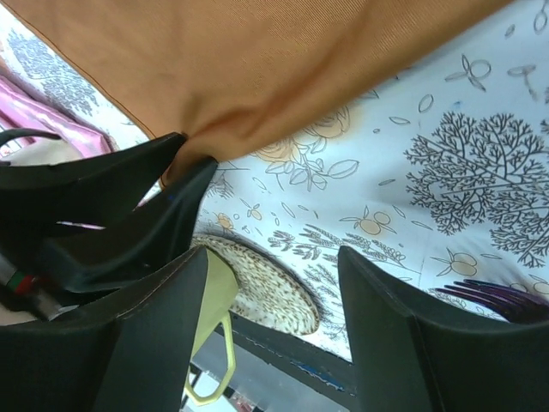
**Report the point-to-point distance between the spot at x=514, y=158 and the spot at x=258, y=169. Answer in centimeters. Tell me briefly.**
About 13.0 cm.

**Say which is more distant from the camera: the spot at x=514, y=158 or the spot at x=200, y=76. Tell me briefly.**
That would be the spot at x=200, y=76.

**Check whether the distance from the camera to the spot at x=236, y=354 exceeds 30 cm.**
Yep.

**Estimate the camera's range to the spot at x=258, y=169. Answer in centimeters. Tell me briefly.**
That's 20.6 cm.

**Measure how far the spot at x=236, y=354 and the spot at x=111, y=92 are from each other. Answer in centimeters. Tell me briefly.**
It comes to 47.0 cm.

